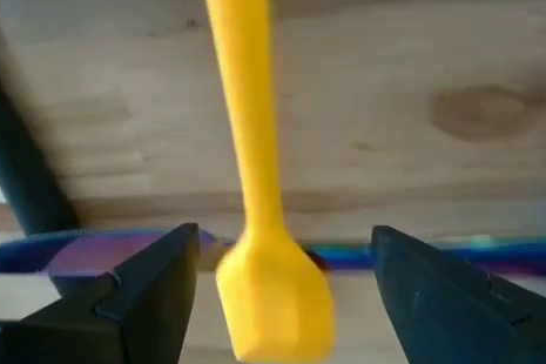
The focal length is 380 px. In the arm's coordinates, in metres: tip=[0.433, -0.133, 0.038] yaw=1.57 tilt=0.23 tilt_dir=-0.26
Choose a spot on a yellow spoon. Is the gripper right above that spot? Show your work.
Yellow spoon: pixel (275, 296)
Going straight down, the gripper lands at: (282, 235)
Gap right in the picture ≈ -0.001 m
Gap up in the picture ≈ -0.024 m
Picture right, in the arm's axes = (cos(yaw), sin(yaw)) = (cos(1.57), sin(1.57)) = (0.001, 1.000)
Picture up, in the arm's axes = (-sin(yaw), cos(yaw)) = (-1.000, 0.001)
Move = gap right * picture right + gap up * picture up = -0.001 * (0.001, 1.000) + (-0.024) * (-1.000, 0.001) = (0.024, -0.001) m
New position = tip + move = (0.433, -0.133) + (0.024, -0.001) = (0.457, -0.134) m
Length of the move = sqrt(0.024^2 + (-0.001)^2) = 0.024 m
Lined up (within 0.02 m)? 0.024 >= 0.02, so no
